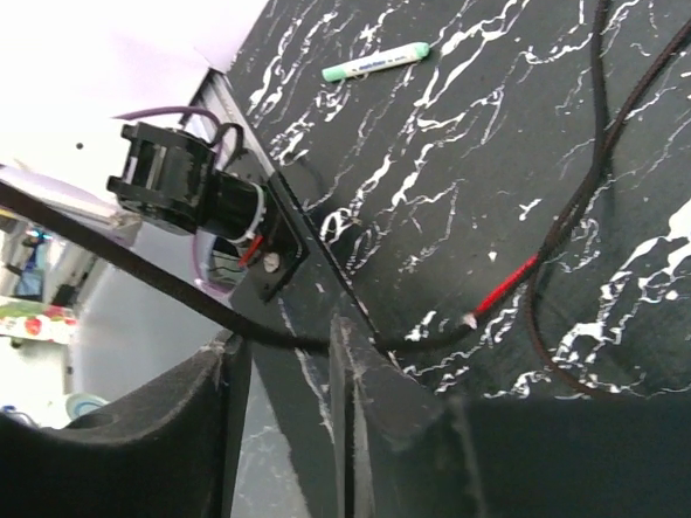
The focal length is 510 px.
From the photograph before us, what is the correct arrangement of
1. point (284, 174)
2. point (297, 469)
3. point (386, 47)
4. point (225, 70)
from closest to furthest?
point (297, 469) → point (386, 47) → point (284, 174) → point (225, 70)

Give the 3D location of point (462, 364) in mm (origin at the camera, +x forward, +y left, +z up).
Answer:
(313, -71, -64)

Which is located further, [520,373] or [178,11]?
[178,11]

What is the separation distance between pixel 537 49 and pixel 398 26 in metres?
0.150

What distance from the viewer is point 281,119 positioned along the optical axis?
1.801 ft

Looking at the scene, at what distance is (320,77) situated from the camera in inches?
20.28

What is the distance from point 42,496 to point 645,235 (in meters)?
0.284

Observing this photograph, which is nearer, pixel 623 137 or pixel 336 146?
pixel 623 137

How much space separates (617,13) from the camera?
0.304m

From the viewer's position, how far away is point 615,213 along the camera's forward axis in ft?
0.899

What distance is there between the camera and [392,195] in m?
0.396

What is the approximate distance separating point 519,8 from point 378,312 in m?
0.233

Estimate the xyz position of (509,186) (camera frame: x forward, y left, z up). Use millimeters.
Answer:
(324, -102, 45)

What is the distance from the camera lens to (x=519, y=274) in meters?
0.302

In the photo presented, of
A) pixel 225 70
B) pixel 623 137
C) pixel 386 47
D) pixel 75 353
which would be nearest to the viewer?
pixel 623 137

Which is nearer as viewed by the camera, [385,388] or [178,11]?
[385,388]

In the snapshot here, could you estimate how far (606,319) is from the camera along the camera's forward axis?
26.2 cm

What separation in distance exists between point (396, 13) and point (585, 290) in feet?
1.004

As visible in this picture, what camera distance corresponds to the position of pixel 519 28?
352 mm

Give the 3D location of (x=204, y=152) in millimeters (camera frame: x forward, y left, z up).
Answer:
(439, 124, 93)

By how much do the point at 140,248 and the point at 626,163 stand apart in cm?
65.6

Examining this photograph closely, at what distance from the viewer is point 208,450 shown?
8.0cm

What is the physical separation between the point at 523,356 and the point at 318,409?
0.553 ft
